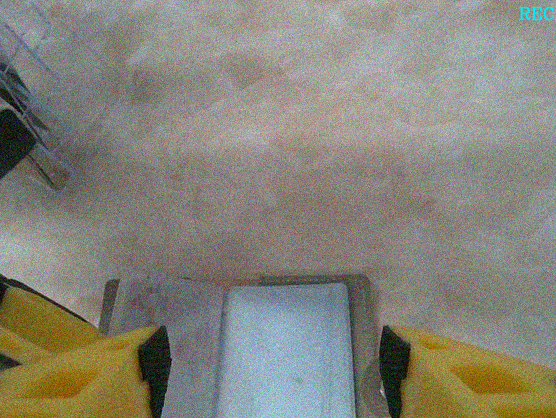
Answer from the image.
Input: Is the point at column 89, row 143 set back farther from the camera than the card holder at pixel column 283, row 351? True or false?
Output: True.
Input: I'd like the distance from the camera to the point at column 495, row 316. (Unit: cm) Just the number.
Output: 16.3
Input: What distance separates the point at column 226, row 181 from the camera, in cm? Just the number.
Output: 22.7
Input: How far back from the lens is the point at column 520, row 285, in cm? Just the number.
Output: 16.4
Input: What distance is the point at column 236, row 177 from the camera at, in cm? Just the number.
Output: 22.6
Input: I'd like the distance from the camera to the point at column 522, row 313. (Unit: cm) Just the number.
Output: 16.1
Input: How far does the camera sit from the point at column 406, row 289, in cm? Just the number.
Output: 17.8
